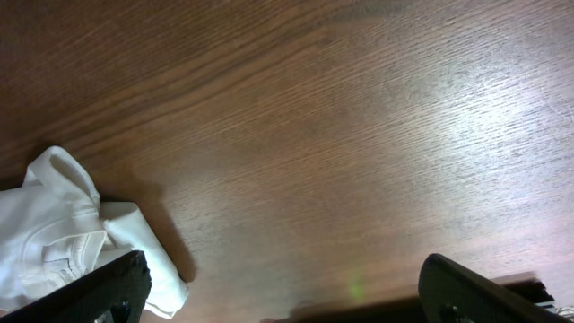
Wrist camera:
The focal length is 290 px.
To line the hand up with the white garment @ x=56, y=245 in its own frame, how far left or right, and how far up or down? 0.200 m left; 0.102 m down
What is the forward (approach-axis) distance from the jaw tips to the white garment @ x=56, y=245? 0.126 m
